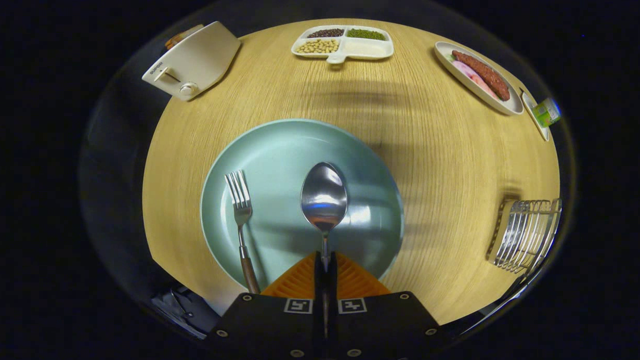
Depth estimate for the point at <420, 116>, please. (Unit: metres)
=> 0.160
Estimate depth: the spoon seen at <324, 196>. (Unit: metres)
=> 0.152
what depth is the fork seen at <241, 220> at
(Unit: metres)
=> 0.171
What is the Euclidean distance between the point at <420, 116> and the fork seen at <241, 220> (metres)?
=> 0.246
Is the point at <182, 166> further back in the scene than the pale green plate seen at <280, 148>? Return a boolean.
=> True
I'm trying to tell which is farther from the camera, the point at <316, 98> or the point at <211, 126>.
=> point at <211, 126>
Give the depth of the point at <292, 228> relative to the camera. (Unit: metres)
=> 0.169
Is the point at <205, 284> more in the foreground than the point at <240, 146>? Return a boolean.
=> False
